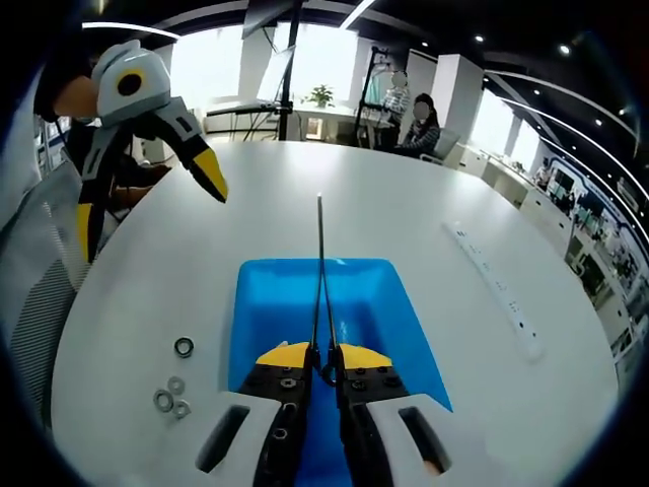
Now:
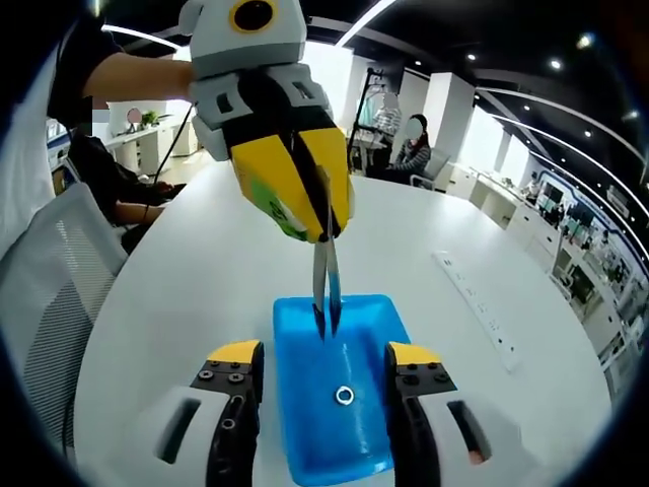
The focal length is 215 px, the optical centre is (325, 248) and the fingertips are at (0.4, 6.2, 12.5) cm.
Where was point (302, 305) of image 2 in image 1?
[278, 268]
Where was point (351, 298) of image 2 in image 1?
[350, 261]
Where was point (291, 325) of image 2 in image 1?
[264, 291]
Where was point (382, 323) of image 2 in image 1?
[384, 291]
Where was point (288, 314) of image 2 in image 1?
[259, 277]
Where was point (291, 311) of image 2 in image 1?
[263, 275]
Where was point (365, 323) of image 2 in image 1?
[363, 291]
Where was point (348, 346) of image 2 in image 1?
[340, 319]
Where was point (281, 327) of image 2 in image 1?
[251, 292]
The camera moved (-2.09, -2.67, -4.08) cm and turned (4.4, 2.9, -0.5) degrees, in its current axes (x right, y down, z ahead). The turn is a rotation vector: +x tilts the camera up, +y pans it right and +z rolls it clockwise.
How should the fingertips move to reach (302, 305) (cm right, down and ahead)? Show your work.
Same point in image 1: (278, 268)
Lens distortion: small
Without the rotation = (278, 268) rotated by (-4.4, -2.9, 0.5) degrees = (266, 285)
Parallax in x = 266 - 302 = -36 px
Pixels from centre = 266 - 325 = -59 px
Depth = (focal length * move right - pixels from centre * move ahead) / parallax = (215 * (-2.09) - (-59) * (-4.08)) / (-36) = (-449.35 - 240.72) / (-36) = -690.07 / (-36) = 19.2 cm
Right of the camera ~ -2.1 cm
Down from the camera ~ 5.3 cm
Offset = (right, down, depth) - fingertips = (-2.1, 5.3, 19.2) - (0.4, 6.2, 12.5) = (-2.5, -0.9, 6.7) cm
If I closed now, would that point be between the fingertips? no
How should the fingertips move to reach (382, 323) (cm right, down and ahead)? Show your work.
Same point in image 1: (384, 291)
Lens distortion: too large to triangulate
Estimated depth ~ 21.8 cm
Right of the camera ~ 6.2 cm
Down from the camera ~ 8.2 cm
Offset = (right, down, depth) - fingertips = (6.2, 8.2, 21.8) - (0.4, 6.2, 12.5) = (5.8, 2.0, 9.3) cm
If I closed now, would that point be between the fingertips? no
